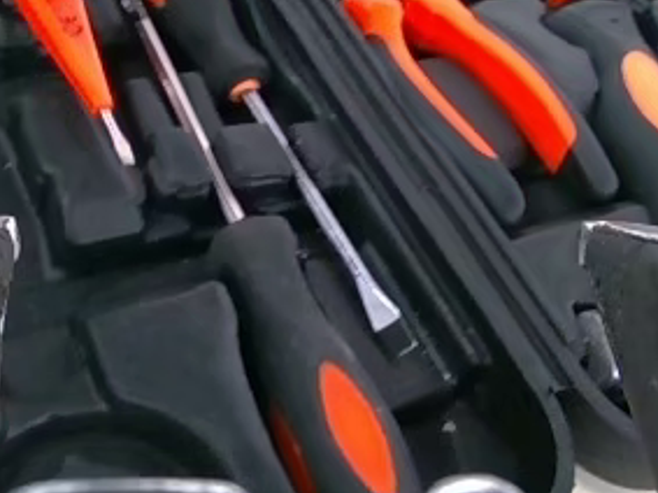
Figure out whether the spot at pixel x=435, y=10 or the spot at pixel x=87, y=194 is nearer the camera.
the spot at pixel x=87, y=194

How far apart are the spot at pixel x=521, y=408 and the spot at pixel x=477, y=436 in real space, point to point in centimetres?
roughly 1.3 cm

Estimate the distance between the camera and the spot at pixel x=477, y=436. (Unit: centimetres)
roughly 22.7 cm

